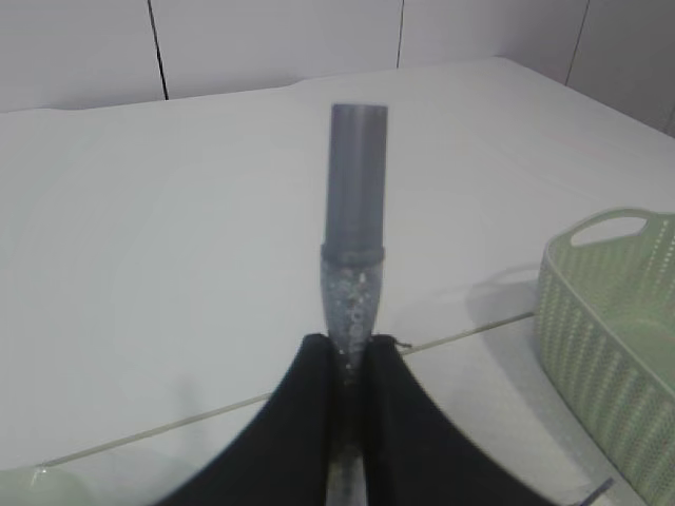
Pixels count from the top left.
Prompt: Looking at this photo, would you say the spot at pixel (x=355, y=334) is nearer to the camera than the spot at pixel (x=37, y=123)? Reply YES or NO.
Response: YES.

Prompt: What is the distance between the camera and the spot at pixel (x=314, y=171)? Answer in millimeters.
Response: Approximately 621 mm.

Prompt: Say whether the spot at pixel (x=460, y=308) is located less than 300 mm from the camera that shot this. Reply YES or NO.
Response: NO.

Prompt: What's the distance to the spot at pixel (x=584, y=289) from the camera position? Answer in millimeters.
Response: About 398 mm from the camera.

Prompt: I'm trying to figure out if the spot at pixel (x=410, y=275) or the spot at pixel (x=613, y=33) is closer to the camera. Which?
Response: The spot at pixel (x=410, y=275) is the nearer one.

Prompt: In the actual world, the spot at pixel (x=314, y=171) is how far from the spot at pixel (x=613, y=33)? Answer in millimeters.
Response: The distance is about 789 mm.

